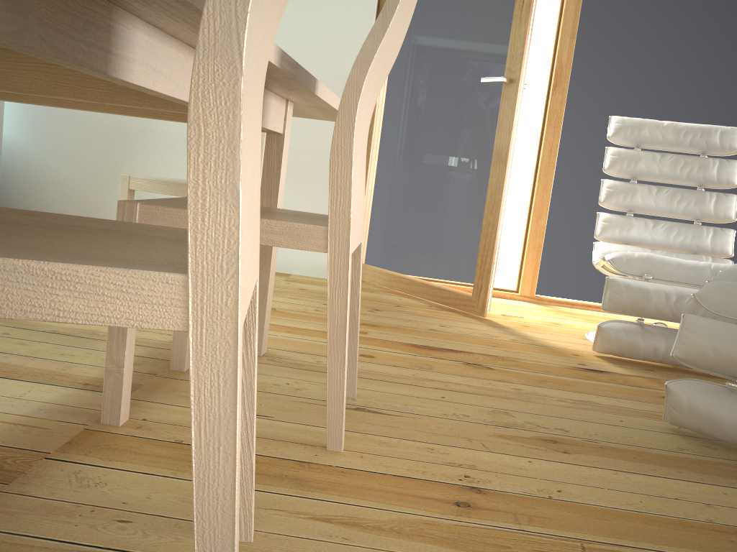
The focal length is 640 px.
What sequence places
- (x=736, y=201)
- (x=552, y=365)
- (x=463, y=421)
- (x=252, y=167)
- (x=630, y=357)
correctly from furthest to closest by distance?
1. (x=736, y=201)
2. (x=630, y=357)
3. (x=552, y=365)
4. (x=463, y=421)
5. (x=252, y=167)

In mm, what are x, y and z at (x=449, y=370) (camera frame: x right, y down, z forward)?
(243, 341, 1913)

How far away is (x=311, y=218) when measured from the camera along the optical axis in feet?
4.43

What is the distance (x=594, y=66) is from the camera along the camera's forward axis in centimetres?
323

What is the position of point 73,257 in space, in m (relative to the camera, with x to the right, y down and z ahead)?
(-0.25, 0.00, 0.55)

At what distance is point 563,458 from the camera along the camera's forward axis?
1357mm

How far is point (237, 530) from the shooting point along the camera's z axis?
0.59 metres

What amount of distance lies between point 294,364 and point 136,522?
86 cm

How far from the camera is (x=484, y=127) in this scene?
9.02 ft

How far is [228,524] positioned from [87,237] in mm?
329

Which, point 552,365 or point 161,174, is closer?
point 552,365

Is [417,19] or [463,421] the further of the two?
[417,19]

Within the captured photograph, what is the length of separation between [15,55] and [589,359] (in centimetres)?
197

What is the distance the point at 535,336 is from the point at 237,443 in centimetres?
214

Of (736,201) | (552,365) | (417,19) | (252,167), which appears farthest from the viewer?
(417,19)

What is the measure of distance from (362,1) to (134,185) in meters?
1.51

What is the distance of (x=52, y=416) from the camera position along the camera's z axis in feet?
4.10

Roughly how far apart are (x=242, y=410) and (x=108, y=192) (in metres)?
2.77

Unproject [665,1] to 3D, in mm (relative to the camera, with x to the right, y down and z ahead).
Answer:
(1478, -1275, 3175)

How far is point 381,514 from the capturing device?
1.04 m

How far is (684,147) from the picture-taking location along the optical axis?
2.87 m

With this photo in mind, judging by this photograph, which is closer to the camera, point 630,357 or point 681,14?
point 630,357

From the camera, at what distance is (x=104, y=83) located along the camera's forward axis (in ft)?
4.58
